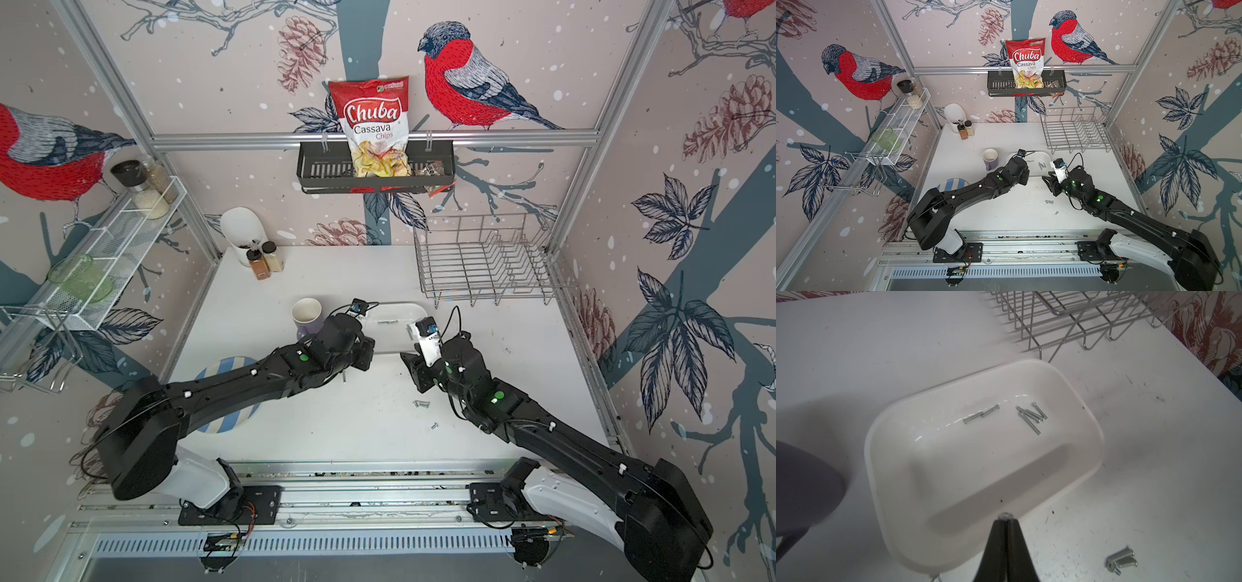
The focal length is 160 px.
* **sensor-to-storage box located at (x=977, y=467) distance (mm):** 227
* **the spot at (x=935, y=345) depth value (mm):** 304
* **estimated 3D distance, the storage box located at (x=977, y=467) to the spot at (x=1017, y=536) (mm):** 155
* **the spot at (x=1001, y=327) range from camera (mm):** 342
